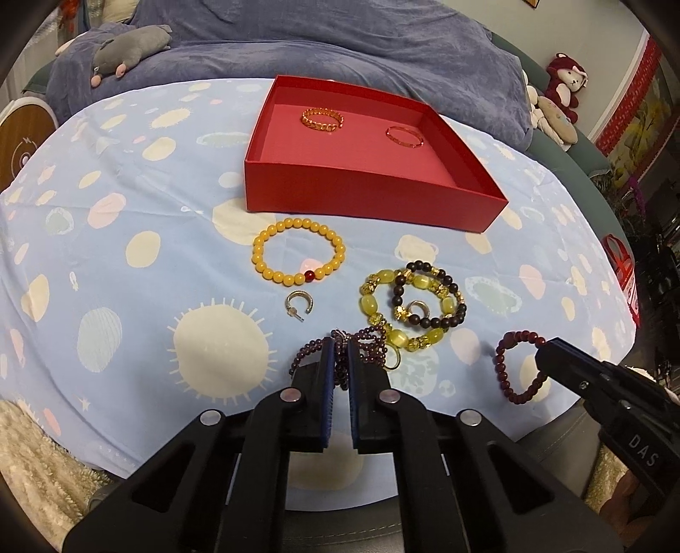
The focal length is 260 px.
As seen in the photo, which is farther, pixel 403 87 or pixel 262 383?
pixel 403 87

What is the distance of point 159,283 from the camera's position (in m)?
0.150

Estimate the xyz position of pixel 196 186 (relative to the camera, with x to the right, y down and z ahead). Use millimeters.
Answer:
(-130, -81, 202)

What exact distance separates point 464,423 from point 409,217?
190 mm

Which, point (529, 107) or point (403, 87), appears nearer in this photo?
point (403, 87)

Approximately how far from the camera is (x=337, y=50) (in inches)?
30.14

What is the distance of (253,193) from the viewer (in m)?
0.182

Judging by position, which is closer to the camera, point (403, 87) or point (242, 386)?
point (242, 386)

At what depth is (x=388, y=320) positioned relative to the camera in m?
0.177

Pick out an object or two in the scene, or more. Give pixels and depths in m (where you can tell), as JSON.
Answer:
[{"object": "gold chain bracelet", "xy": [322, 120]}, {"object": "yellow bead bracelet", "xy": [259, 259]}, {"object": "red box", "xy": [365, 199], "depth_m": 0.200}, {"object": "purple bead strand", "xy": [374, 347]}, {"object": "dark red bead bracelet", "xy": [508, 365]}, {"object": "thin red bangle", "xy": [404, 137]}]

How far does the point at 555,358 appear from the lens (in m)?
0.106

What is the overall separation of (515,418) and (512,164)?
0.493m

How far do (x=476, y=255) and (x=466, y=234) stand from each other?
0.027 meters

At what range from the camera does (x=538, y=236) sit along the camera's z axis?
295 mm

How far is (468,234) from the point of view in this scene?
0.815 ft

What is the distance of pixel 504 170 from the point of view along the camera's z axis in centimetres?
38.5

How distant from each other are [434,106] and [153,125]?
95.0 cm

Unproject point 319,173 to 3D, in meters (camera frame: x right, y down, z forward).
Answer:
(-0.015, -0.072, 0.174)
